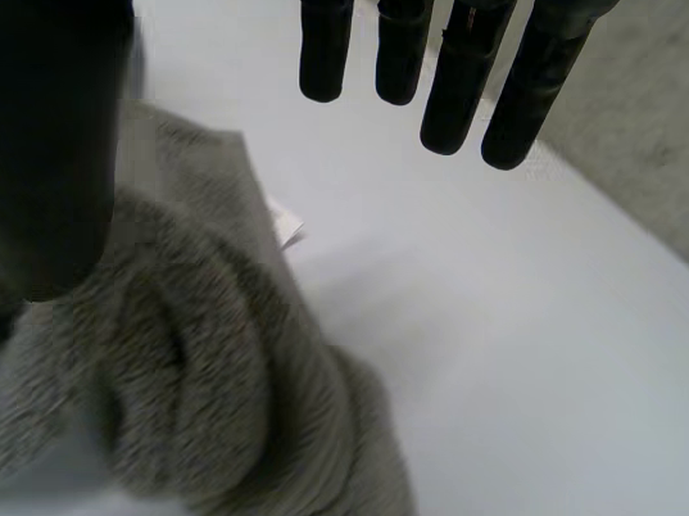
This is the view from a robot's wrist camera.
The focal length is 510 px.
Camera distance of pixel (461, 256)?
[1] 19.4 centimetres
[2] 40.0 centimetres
[2] 40.0 centimetres

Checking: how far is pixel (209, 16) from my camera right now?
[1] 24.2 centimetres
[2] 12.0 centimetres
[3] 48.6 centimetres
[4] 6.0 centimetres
[3] 48.6 centimetres

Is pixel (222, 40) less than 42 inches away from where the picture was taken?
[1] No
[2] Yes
[2] Yes

